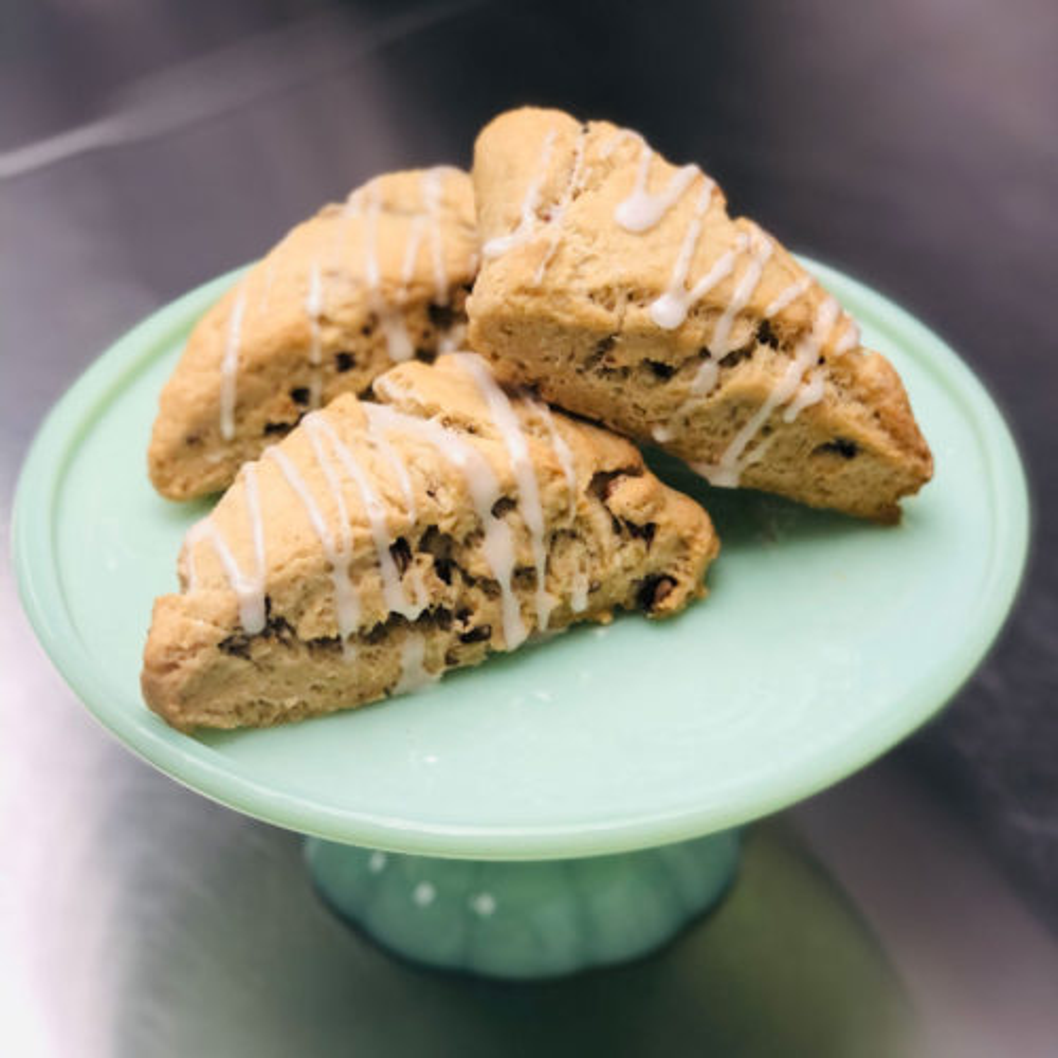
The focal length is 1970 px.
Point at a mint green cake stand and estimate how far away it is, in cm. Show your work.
Location: (580, 714)
Opposite edges: (81, 697), (987, 646)
Apparent span = √((987 - 81)² + (697 - 646)²) = 907 px
Real span ≈ 19.5 cm
Depth = focal length · real span / apparent span = 1970 · 19.5 / 907 = 42.4 cm
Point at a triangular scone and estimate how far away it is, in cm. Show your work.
Location: (409, 549)
Opposite edges: (151, 633), (654, 477)
Apparent span = √((654 - 151)² + (633 - 477)²) = 527 px
Real span ≈ 11.3 cm
Depth = focal length · real span / apparent span = 1970 · 11.3 / 527 = 42.2 cm
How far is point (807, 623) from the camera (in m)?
0.427
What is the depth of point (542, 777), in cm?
39.6
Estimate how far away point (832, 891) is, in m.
0.549
